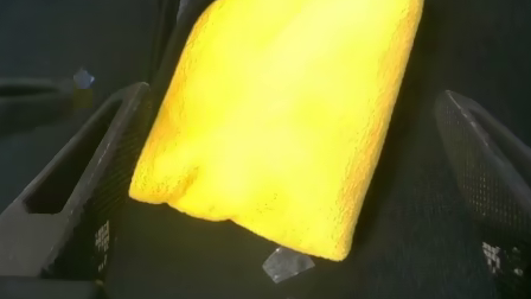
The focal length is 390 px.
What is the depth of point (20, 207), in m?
0.076
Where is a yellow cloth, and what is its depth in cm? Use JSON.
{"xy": [258, 158], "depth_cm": 19.2}
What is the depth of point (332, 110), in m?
0.182
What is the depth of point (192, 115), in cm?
20.4
